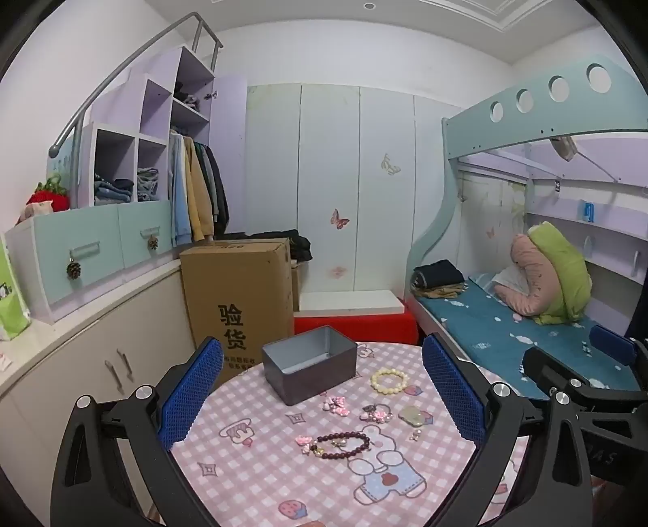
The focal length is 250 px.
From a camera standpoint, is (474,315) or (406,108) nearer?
(474,315)

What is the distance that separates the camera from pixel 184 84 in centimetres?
120.1

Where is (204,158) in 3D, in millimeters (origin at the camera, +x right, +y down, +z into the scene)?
(-670, -647, 1244)

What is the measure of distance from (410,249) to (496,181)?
969mm

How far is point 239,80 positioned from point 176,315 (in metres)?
1.544

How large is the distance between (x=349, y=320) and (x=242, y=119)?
1.467 meters

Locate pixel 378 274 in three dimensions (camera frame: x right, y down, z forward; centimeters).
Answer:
(42.1, 3.2, 176.0)

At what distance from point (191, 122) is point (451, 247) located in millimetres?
2060

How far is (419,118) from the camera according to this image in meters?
1.464

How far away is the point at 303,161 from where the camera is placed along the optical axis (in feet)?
5.073

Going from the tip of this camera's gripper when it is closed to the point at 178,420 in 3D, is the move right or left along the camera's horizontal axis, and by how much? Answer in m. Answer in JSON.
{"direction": "left", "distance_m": 0.045}

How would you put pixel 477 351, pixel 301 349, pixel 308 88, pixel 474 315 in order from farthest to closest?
pixel 308 88 → pixel 474 315 → pixel 477 351 → pixel 301 349

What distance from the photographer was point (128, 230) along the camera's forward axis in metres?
0.742

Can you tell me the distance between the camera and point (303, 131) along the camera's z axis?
1491 mm

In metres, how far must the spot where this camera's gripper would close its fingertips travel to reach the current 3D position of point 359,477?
0.245

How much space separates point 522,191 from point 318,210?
1.802 metres

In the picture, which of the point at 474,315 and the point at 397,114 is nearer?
the point at 474,315

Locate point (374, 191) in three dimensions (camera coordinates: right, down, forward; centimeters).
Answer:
(37.1, -53.3, 160.8)

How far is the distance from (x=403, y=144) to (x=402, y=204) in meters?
0.434

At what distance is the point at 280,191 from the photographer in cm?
159.5

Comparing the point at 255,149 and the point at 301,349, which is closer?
the point at 301,349

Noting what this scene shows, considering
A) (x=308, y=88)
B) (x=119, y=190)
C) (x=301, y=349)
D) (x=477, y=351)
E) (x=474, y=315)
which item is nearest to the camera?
(x=301, y=349)

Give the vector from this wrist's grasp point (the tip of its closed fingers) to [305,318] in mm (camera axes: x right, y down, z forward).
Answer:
(-78, 247, 1306)

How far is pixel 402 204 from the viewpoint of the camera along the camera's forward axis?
163.1cm

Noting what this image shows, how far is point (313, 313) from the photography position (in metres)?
1.472

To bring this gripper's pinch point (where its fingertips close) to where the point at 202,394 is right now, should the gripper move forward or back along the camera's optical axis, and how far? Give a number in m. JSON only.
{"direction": "back", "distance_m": 0.052}

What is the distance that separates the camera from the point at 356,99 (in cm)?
143.4
